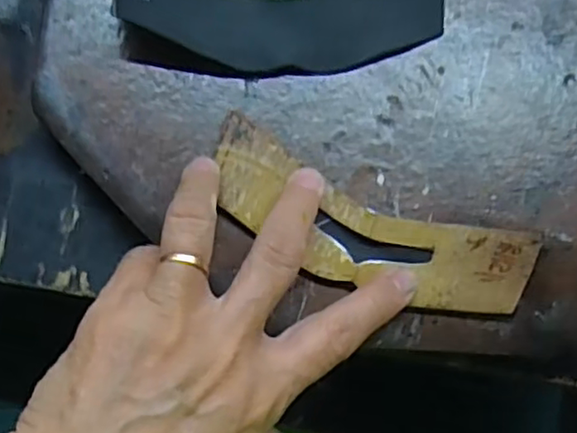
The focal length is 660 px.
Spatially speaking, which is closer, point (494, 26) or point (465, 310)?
point (465, 310)

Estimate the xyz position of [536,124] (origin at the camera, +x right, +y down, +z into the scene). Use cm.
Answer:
(10.8, -3.9, 29.7)

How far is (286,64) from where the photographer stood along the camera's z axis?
283mm

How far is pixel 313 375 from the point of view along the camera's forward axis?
23.1cm

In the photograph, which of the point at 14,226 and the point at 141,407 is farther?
the point at 14,226

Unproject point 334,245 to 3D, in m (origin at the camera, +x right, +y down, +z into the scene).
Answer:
(0.018, 0.012, 0.271)

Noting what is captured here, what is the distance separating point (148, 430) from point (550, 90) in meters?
0.224

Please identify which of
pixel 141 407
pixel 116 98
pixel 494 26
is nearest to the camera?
pixel 141 407

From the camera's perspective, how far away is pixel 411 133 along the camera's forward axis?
0.287 metres

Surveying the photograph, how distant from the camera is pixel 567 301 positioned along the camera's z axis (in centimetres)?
28.4

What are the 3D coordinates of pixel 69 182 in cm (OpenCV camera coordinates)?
(-9.3, -1.4, 28.1)

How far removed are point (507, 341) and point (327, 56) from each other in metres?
0.141

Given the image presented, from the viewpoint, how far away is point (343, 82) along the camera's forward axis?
0.286 meters

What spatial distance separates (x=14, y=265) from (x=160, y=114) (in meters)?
0.086

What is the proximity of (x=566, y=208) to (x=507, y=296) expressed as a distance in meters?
0.050

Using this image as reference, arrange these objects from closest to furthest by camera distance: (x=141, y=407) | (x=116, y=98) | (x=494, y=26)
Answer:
(x=141, y=407) → (x=116, y=98) → (x=494, y=26)

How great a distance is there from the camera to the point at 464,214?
28.4 centimetres

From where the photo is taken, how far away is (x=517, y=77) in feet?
0.984

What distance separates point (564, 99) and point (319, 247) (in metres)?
0.129

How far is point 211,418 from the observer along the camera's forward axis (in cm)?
20.3

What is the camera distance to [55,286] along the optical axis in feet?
0.895

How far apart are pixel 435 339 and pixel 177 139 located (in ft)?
0.437

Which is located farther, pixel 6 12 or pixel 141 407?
pixel 6 12
